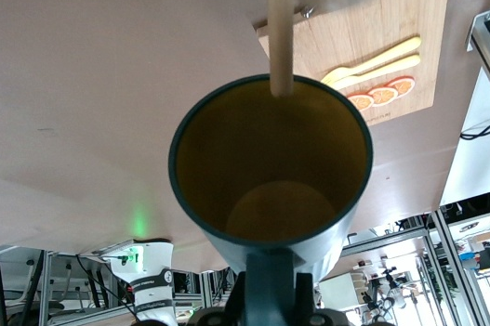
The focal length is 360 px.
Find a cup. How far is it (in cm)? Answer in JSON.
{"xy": [270, 171], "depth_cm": 20.9}
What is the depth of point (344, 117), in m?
0.155
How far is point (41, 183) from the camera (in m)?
0.680
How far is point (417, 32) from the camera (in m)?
0.498
